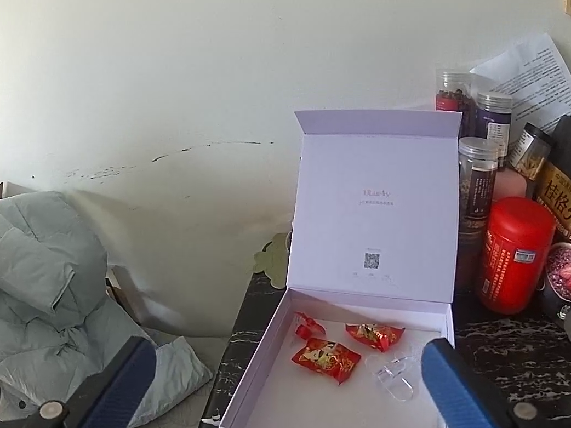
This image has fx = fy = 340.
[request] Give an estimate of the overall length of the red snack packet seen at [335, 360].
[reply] 2.6 in
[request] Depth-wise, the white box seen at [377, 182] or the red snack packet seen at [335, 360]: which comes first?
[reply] The red snack packet
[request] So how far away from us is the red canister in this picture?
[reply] 14.1 in
